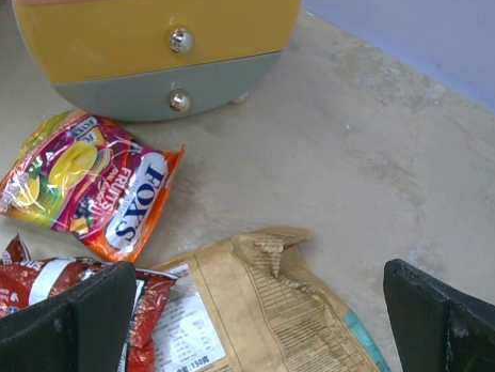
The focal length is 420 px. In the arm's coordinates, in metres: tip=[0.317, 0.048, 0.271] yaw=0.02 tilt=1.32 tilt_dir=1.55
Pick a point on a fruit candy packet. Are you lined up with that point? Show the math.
Fruit candy packet: pixel (82, 180)
Going straight down, the gripper lands at: (220, 347)
Error right in the image ≈ -0.132 m
Error up in the image ≈ 0.147 m
Image right, in the arm's axes = (cos(yaw), sin(yaw)) = (cos(0.02), sin(0.02)) = (1.000, 0.020)
Image up, in the arm's axes = (-sin(yaw), cos(yaw)) = (-0.020, 1.000)
Move = error right × image right + error up × image up = -0.132 × (1.000, 0.020) + 0.147 × (-0.020, 1.000) = (-0.135, 0.144) m
Target = tip + move = (0.317, 0.048) + (-0.135, 0.144) = (0.182, 0.192) m
Length of the move = √((-0.135)² + 0.144²) = 0.197 m
Lined up (within 0.02 m)? 0.197 ≥ 0.02, so no
